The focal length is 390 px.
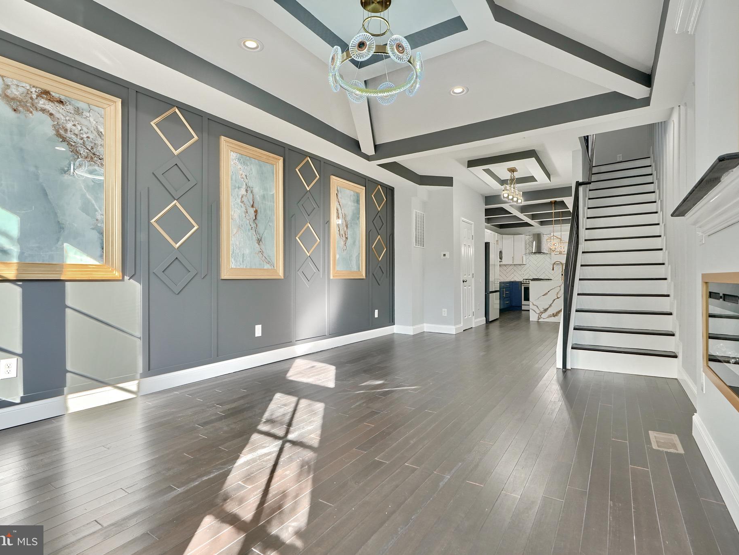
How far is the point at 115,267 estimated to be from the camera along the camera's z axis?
3.16m

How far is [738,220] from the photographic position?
1.61m

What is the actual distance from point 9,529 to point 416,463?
5.97 feet

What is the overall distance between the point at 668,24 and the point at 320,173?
12.7 ft

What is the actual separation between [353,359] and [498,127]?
10.6 ft

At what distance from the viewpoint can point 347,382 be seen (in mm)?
3773

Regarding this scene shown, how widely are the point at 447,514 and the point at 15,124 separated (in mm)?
3576

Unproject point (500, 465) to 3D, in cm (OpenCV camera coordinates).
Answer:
(72, 103, 213)

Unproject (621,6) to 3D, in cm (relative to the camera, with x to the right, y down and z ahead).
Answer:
(177, -190, 273)

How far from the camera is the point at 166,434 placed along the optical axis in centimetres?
251

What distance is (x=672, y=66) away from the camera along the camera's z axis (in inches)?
118

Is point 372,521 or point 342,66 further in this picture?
point 342,66

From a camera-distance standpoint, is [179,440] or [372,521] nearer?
[372,521]

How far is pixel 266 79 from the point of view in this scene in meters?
3.72

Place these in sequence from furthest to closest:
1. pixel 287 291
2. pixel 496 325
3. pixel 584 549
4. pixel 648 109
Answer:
1. pixel 496 325
2. pixel 287 291
3. pixel 648 109
4. pixel 584 549

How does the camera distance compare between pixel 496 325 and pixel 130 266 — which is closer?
pixel 130 266

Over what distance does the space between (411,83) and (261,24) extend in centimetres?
132

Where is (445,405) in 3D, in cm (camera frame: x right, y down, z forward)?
(60, 103, 310)

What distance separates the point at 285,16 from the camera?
292cm

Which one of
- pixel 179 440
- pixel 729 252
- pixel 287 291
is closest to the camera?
pixel 729 252

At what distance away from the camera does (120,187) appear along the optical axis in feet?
10.4

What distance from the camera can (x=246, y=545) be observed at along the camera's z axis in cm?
147

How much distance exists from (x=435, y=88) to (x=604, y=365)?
350 centimetres
